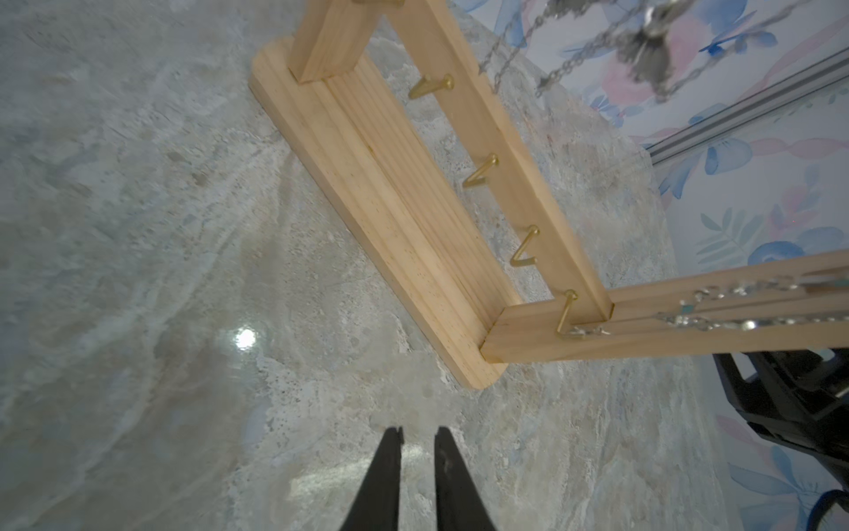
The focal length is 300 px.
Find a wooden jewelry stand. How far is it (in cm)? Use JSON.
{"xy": [334, 109], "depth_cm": 19.0}
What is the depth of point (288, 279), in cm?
16.2
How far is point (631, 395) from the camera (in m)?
0.341
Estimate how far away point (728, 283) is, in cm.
13.0
